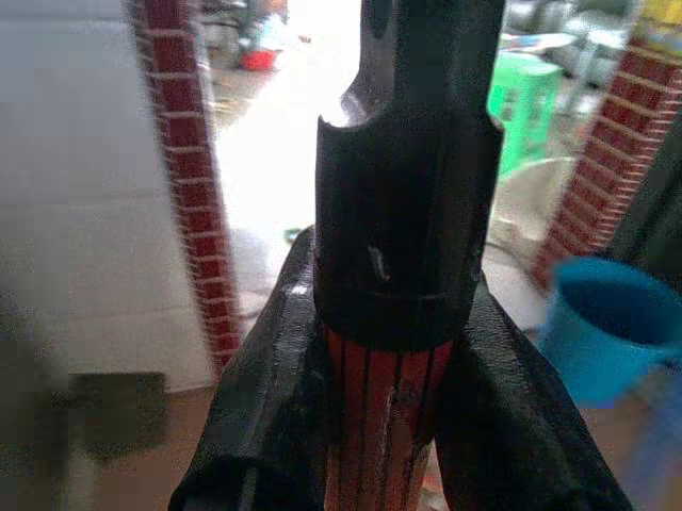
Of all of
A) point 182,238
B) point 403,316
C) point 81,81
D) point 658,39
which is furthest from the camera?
point 658,39

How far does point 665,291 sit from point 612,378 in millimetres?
217

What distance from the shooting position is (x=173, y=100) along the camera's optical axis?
1.868 feet

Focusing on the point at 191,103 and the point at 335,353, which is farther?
the point at 191,103

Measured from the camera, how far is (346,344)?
6.3cm

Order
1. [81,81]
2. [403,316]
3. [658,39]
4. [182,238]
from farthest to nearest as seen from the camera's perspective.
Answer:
[658,39]
[182,238]
[81,81]
[403,316]

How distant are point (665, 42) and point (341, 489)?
105.5 centimetres

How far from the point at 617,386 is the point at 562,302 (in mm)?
227

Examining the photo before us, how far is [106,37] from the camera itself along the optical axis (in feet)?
1.702

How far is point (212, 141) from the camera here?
2.055 feet

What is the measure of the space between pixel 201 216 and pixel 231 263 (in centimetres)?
11.9

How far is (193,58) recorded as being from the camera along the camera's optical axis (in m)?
0.548

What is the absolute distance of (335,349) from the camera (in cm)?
6.5

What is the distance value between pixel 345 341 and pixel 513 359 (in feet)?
0.078

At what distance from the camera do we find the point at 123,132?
587 millimetres

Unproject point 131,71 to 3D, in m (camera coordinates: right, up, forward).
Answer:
(-0.268, 0.230, 0.544)

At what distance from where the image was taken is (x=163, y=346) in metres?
0.844

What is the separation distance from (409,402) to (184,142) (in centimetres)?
61.4

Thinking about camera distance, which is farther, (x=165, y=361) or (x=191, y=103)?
(x=165, y=361)

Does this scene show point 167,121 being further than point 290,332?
Yes

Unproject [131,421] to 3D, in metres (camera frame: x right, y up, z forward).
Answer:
(-0.417, -0.328, 0.847)

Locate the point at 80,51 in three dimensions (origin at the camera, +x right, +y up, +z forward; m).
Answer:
(-0.319, 0.244, 0.522)

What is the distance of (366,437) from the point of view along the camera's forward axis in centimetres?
7.2
